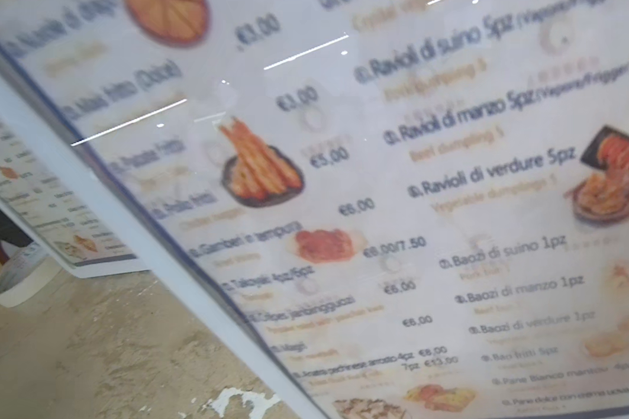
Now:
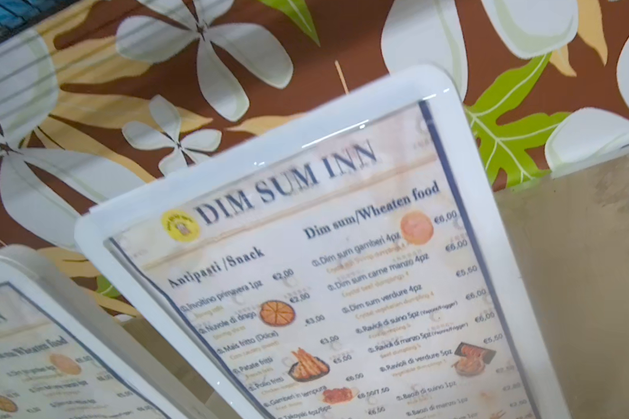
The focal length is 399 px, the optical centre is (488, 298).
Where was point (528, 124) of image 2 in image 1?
out of view
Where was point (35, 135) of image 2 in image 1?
out of view
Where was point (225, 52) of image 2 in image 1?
out of view
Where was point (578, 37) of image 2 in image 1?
out of view
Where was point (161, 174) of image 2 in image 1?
out of view
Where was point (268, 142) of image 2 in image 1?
out of view
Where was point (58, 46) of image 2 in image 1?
out of view
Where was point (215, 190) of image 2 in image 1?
out of view
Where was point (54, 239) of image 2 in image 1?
out of view
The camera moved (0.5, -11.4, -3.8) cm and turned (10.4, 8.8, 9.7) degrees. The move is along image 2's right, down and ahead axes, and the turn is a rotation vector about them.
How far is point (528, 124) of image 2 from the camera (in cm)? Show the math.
Same point in image 1: out of view, so can't triangulate
Depth ≈ 44.0 cm
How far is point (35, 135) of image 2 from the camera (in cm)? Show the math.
Same point in image 1: out of view, so can't triangulate
Depth ≈ 41.9 cm
